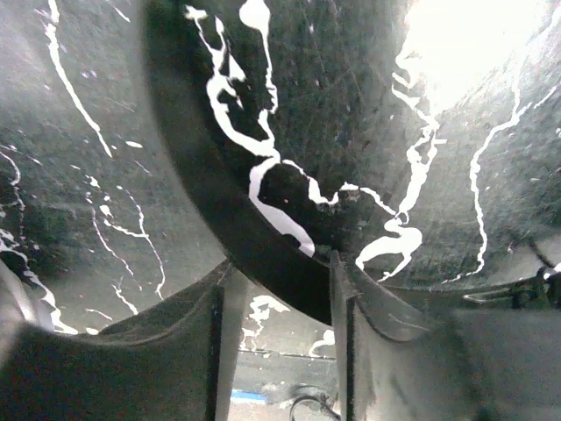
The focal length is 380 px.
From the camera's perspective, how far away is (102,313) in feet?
0.666

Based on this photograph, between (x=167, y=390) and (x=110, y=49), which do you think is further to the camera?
(x=110, y=49)

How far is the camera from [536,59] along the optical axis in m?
0.090

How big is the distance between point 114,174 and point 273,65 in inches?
2.72

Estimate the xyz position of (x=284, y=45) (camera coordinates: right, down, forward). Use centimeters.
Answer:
(0.1, -4.2, 9.7)

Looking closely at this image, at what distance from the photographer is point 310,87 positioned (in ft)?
0.340

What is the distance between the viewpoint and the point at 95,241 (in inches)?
6.35

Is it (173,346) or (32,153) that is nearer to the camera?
(173,346)

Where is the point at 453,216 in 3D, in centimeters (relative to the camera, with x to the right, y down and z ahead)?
(6.1, 0.2, 12.9)

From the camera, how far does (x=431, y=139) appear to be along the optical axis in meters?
0.110

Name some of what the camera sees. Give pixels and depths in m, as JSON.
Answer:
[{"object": "black headband", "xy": [189, 158], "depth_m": 0.121}]

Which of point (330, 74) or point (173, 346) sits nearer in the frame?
point (173, 346)

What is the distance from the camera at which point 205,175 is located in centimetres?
12.6

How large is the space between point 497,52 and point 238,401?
26.3 cm

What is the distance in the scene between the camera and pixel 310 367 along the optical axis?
226mm

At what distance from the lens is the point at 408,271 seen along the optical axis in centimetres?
15.2

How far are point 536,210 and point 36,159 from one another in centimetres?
17.1

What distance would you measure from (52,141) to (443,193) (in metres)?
0.129
